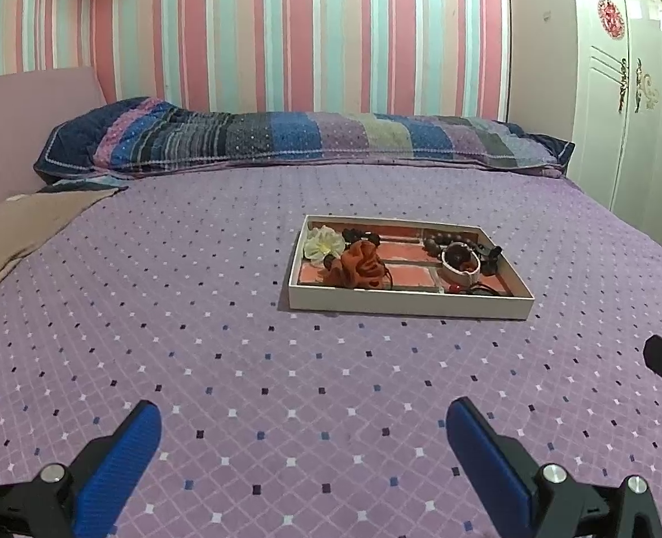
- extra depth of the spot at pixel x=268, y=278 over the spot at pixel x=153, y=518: 314 mm
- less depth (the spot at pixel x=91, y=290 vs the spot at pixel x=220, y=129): the spot at pixel x=91, y=290
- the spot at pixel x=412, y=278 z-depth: 506 mm
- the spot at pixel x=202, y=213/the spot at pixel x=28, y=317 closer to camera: the spot at pixel x=28, y=317
